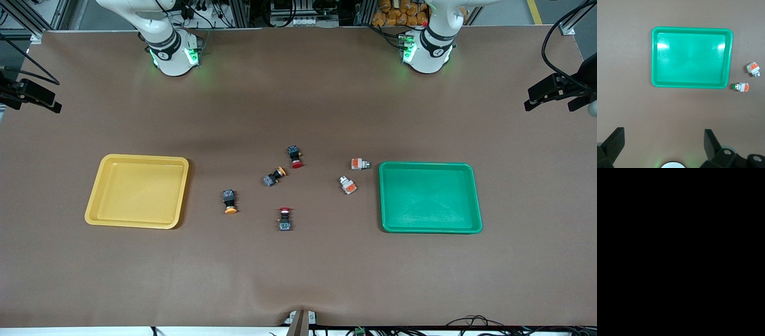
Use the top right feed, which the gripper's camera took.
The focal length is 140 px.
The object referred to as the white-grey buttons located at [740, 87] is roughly 2.8in long.
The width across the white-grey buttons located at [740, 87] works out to 1.5in.
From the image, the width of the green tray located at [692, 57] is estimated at 13.2in.
